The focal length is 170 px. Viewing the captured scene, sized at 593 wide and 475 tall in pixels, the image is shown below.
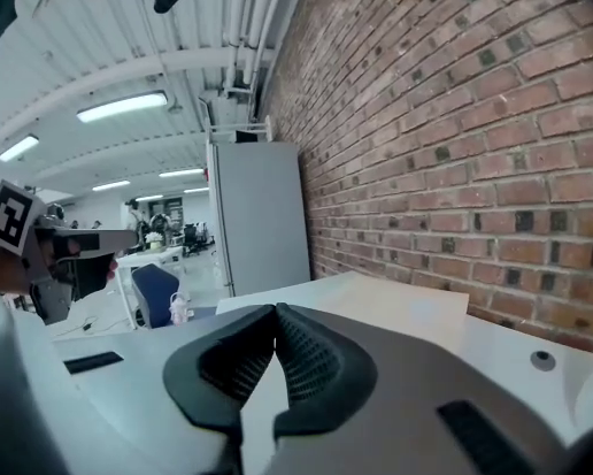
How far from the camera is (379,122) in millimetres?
522

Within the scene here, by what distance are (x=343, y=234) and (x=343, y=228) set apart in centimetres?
3.0

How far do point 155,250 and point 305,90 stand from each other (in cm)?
220.9

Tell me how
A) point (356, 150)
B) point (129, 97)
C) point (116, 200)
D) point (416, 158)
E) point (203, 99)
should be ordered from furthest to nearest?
point (116, 200)
point (203, 99)
point (129, 97)
point (356, 150)
point (416, 158)

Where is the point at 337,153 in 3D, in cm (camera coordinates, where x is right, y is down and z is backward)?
(21.1, -41.1, -79.8)

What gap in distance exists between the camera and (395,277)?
609mm

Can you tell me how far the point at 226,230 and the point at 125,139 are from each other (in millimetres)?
3859

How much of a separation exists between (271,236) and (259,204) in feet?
0.702

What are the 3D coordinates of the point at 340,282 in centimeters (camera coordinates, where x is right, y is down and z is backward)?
(18.8, 19.1, -73.3)

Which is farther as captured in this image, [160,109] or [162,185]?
[162,185]

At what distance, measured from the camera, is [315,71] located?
0.756m

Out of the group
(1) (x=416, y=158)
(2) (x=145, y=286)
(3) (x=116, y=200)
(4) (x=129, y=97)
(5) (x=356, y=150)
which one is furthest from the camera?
(3) (x=116, y=200)

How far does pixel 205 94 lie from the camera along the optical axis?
174.5 centimetres

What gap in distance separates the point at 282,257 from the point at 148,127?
11.824 ft

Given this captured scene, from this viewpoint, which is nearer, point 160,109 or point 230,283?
point 230,283

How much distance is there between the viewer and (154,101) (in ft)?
4.170

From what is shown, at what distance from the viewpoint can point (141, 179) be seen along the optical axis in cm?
268.5

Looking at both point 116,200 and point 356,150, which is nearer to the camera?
point 356,150

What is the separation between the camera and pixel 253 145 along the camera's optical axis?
955 millimetres

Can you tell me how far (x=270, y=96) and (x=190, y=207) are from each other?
265.9 centimetres

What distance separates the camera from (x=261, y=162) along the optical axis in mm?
989

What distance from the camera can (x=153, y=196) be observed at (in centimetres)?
277.4

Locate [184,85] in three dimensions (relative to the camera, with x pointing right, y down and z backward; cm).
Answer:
(-151.2, -209.5, -155.8)
